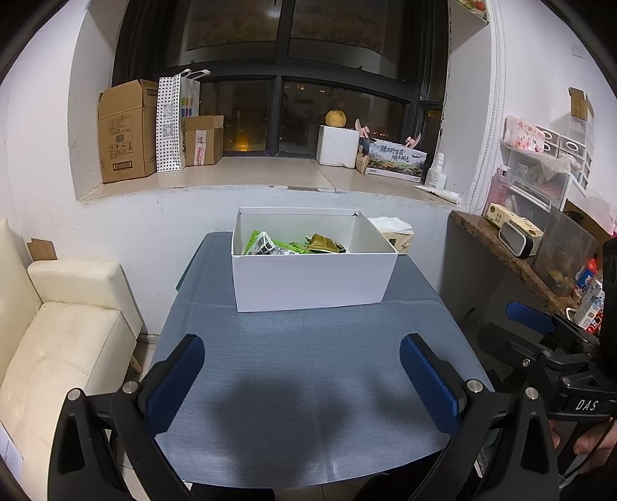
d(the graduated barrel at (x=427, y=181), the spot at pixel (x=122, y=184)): not visible
